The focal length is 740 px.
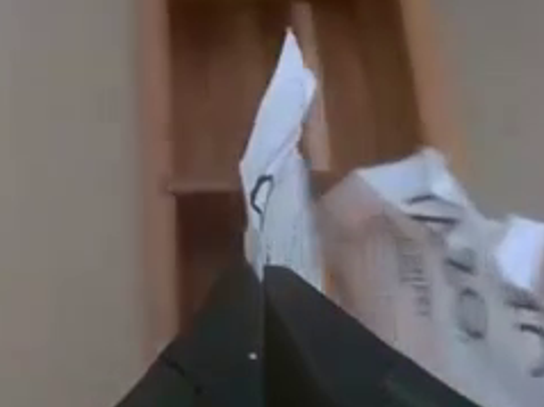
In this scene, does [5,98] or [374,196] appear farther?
[5,98]

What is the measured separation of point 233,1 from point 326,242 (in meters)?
0.107

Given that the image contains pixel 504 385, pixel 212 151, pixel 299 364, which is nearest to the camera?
pixel 299 364

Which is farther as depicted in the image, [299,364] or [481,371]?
[481,371]

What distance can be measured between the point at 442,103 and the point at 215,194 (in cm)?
6.3

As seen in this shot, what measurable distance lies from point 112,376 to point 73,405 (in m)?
0.013

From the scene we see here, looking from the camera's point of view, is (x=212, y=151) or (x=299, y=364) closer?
(x=299, y=364)

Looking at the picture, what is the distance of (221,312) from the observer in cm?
8.8

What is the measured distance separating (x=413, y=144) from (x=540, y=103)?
0.079m

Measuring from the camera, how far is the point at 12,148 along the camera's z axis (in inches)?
8.85

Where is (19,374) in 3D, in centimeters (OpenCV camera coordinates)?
(-7.2, 4.8, 20.5)

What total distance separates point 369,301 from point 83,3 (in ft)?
0.495

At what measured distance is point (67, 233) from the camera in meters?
0.219

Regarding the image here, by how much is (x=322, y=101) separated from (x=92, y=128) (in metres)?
0.073

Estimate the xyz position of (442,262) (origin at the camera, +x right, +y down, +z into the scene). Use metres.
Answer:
(0.033, 0.011, 0.151)

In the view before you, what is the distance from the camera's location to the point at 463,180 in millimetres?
242

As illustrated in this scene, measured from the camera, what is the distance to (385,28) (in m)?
0.213

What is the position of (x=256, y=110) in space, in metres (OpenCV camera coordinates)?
(-0.005, -0.029, 0.229)

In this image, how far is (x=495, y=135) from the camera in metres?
0.248

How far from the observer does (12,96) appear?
0.755 feet

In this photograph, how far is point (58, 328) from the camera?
210 mm

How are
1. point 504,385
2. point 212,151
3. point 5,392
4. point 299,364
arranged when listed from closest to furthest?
point 299,364 < point 504,385 < point 5,392 < point 212,151

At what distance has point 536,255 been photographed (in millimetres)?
156
